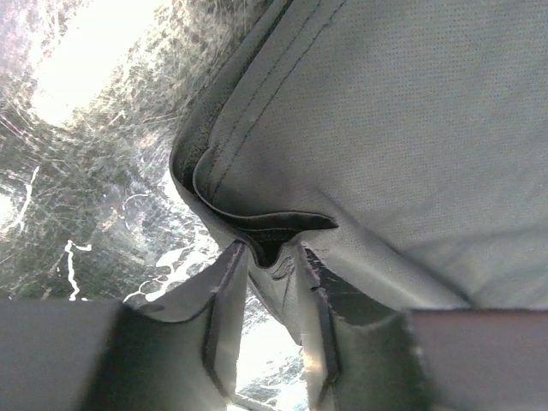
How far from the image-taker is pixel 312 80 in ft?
0.435

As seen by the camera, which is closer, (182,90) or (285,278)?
(182,90)

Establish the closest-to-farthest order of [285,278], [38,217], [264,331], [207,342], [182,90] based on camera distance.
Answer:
[207,342]
[182,90]
[38,217]
[285,278]
[264,331]

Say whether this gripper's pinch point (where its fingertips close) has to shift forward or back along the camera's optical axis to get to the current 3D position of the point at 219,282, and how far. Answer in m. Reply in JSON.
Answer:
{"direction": "back", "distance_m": 0.053}

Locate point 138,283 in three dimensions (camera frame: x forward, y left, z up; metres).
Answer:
(0.179, 0.074, -0.041)

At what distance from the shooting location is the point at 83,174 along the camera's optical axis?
0.141 m

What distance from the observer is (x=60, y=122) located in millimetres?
128

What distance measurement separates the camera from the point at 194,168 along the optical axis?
144 mm

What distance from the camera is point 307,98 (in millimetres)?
137

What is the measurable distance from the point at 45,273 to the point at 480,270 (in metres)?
0.245

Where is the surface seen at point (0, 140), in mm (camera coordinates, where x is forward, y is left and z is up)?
(129, 107, 26)

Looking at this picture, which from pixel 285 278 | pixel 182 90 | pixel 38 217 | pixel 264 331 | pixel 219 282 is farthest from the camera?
pixel 264 331

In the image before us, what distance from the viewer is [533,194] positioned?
0.175 metres

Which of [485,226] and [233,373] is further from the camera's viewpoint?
[485,226]

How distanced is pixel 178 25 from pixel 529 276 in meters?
0.241

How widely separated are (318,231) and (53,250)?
0.130m

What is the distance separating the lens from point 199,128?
0.136 m

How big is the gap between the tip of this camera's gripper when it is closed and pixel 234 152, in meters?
0.046

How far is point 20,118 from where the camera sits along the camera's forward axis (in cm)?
12.6

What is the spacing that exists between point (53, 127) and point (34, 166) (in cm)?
2.1

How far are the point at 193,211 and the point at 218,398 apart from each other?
93 millimetres

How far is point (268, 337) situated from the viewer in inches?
8.69

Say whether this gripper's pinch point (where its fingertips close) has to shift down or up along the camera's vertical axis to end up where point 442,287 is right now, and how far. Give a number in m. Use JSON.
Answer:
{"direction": "down", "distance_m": 0.030}

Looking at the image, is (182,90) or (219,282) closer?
(219,282)

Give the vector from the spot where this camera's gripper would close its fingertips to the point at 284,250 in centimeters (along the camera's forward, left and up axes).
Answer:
(1.9, -0.7, -0.2)

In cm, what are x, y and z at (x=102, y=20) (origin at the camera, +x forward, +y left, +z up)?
(11.2, 5.9, 6.4)
